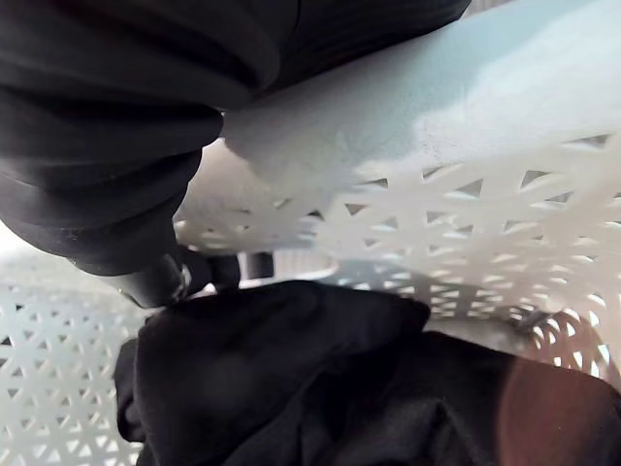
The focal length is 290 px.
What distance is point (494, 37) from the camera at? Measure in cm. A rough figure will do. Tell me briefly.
In this image, the depth of point (494, 37) is roughly 6 centimetres.
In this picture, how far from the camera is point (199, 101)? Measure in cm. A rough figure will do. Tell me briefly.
The depth of point (199, 101) is 5 centimetres.
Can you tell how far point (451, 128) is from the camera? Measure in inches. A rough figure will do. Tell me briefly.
The depth of point (451, 128) is 3 inches.
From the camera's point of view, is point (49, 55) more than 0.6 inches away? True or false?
true
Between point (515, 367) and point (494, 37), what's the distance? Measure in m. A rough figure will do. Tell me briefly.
The real-world distance between point (515, 367) and point (494, 37) is approximately 0.15 metres.
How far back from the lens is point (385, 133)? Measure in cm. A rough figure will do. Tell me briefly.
In this image, the depth of point (385, 133) is roughly 7 centimetres.
